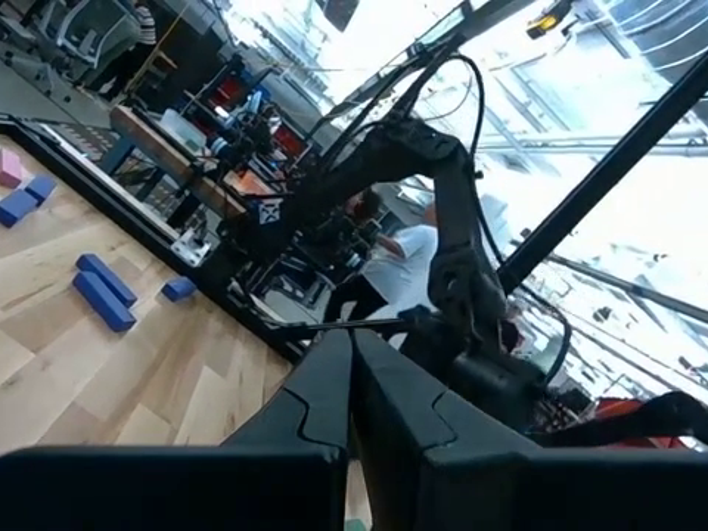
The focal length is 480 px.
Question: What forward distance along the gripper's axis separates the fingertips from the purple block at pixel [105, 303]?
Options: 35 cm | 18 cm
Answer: 35 cm

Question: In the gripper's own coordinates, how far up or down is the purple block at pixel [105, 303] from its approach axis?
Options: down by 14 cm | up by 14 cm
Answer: down by 14 cm

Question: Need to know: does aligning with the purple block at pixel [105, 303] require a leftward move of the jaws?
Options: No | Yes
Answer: Yes

